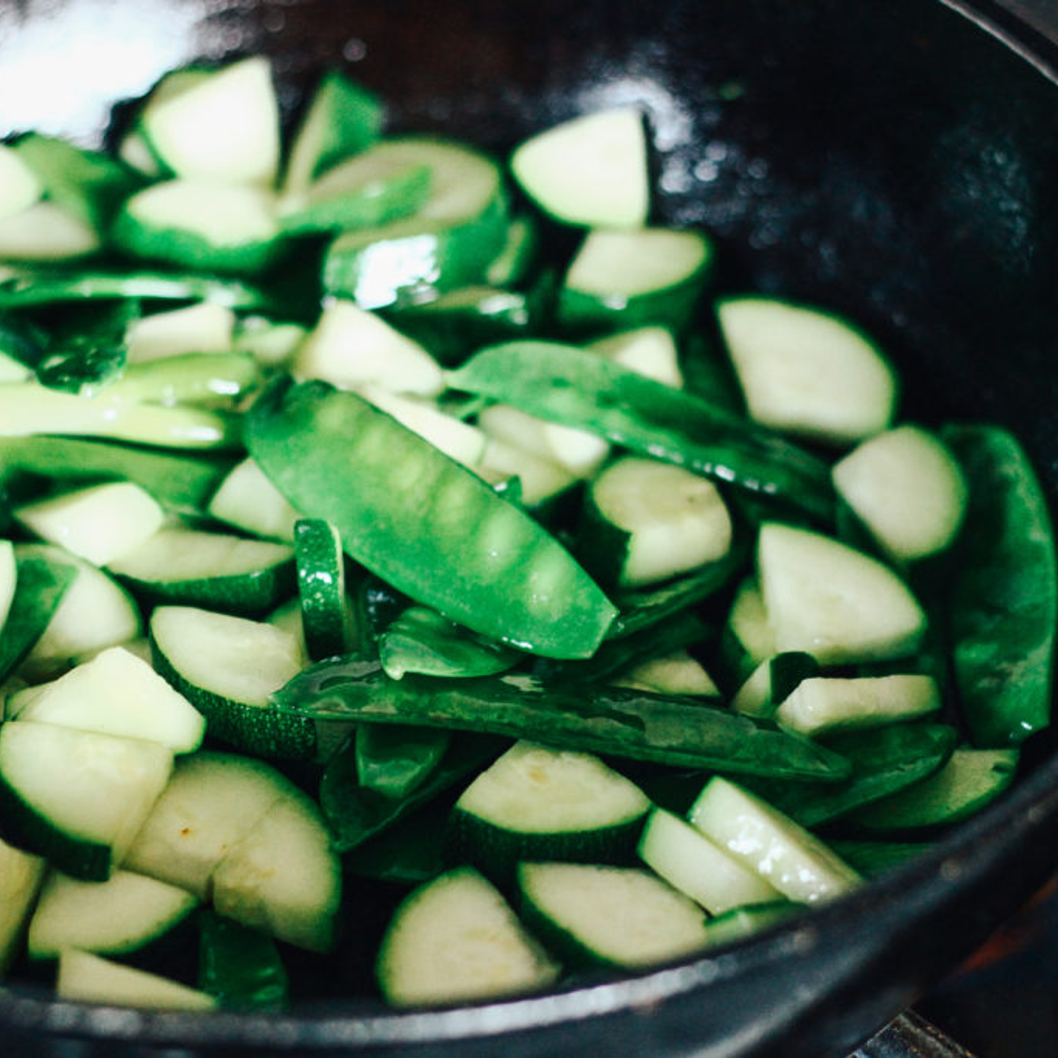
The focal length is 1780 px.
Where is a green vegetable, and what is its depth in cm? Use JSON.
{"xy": [1003, 590], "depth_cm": 28.0}
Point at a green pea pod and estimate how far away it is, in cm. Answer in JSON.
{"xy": [563, 721], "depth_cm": 24.7}
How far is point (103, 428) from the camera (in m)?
0.287
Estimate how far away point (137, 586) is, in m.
0.278
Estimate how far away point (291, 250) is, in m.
0.333
